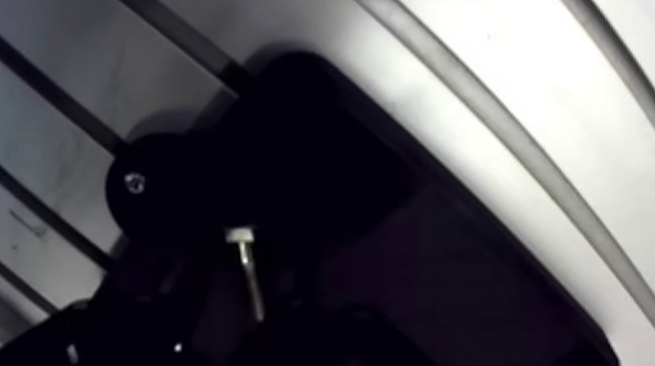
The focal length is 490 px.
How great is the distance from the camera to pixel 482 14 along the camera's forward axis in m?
0.147

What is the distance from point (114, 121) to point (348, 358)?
120mm

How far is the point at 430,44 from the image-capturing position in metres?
0.158

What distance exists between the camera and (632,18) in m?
0.142

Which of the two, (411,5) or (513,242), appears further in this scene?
(513,242)

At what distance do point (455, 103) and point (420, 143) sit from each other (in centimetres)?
1.8

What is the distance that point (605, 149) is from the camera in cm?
16.2

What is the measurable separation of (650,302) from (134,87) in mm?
243

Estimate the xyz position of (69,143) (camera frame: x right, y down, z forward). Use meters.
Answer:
(-0.100, -0.017, 0.173)

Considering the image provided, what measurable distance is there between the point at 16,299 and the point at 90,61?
136 mm

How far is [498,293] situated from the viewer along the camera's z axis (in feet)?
0.601

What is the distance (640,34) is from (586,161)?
5.2 cm

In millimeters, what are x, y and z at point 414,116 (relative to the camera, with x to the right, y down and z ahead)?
(29, -23, 163)

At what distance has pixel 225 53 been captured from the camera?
0.162 m

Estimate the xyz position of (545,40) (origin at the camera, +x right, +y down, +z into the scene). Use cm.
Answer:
(7.3, -4.9, 14.9)

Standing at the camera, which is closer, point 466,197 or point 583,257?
point 466,197

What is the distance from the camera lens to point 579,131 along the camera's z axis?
0.160 metres

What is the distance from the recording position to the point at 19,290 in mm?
207

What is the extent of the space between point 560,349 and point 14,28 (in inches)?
10.39

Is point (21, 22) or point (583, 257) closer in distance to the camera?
point (21, 22)

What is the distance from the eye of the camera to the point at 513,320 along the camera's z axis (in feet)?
0.618
